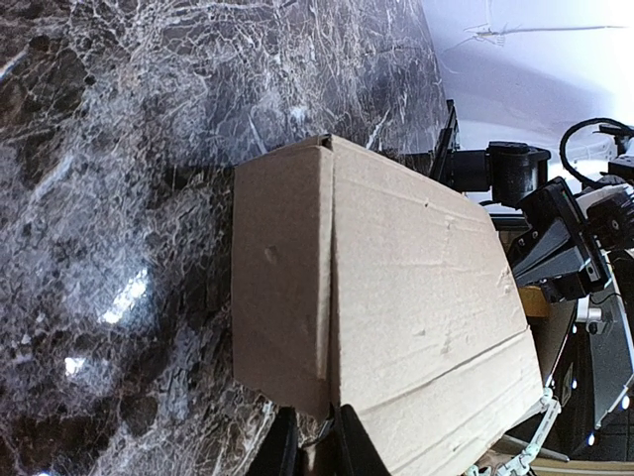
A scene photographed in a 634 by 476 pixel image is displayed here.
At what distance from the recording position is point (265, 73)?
0.486 feet

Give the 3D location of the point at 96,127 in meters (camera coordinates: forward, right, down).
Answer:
(0.085, -0.064, -0.034)

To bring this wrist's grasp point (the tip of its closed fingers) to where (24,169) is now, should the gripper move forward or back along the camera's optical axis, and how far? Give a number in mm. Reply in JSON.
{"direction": "back", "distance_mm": 25}

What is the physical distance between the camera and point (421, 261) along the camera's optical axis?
0.438ft

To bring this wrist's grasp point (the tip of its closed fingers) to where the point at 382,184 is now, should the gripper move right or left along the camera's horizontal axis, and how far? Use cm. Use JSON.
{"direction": "right", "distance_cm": 2.5}

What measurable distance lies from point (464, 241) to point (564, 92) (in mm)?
566

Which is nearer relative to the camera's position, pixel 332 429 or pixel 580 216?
pixel 332 429

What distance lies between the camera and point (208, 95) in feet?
0.399

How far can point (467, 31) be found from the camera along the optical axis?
490 mm

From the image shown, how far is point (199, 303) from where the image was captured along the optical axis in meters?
0.122

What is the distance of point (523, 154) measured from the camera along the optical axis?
1.205 feet

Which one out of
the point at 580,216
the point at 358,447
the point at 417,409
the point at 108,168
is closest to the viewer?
the point at 358,447

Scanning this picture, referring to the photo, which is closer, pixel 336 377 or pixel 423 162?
pixel 336 377

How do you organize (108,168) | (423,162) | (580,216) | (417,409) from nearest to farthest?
(108,168) < (417,409) < (580,216) < (423,162)

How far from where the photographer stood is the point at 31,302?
70mm

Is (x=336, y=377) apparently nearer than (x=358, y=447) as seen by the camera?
No

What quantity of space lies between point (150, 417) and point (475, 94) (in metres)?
0.692

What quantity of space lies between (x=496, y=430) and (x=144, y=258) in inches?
7.14

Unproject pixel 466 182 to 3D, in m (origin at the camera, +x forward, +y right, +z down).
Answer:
(0.445, 0.224, -0.080)

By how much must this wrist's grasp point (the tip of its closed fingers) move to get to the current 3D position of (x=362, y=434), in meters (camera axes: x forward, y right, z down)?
(-0.020, 0.010, -0.007)

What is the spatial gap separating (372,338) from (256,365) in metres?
0.044

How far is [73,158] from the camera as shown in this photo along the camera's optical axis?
0.080m

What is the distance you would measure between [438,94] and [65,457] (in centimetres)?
56.8

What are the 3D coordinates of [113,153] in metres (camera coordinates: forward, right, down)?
(0.091, -0.060, -0.027)

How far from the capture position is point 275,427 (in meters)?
0.077

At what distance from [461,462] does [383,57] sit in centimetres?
31.0

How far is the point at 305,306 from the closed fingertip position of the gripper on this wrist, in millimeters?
35
